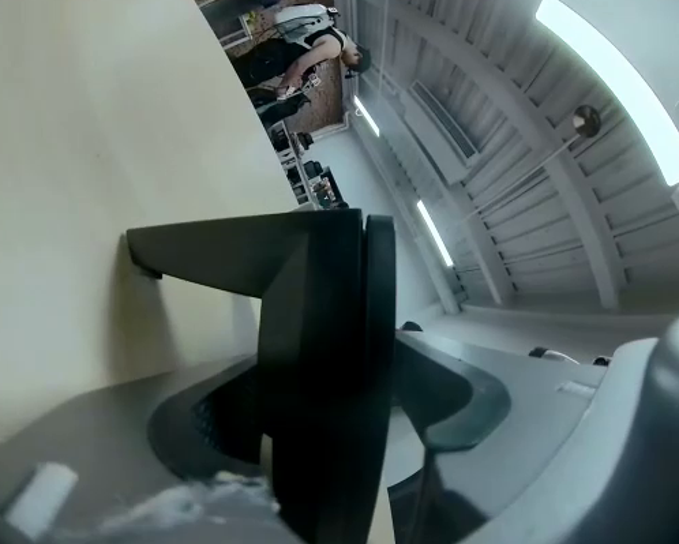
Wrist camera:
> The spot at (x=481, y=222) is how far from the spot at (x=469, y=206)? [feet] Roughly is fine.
1 foot
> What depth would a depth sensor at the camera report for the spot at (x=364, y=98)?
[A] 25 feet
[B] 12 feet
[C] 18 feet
[B]
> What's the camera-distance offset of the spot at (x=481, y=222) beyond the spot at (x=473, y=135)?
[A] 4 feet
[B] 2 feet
[B]
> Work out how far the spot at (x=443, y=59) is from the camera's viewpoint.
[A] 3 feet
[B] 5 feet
[B]
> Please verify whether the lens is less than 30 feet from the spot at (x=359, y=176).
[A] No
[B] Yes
[B]
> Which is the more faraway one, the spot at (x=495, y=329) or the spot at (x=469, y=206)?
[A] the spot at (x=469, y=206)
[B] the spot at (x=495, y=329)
[A]
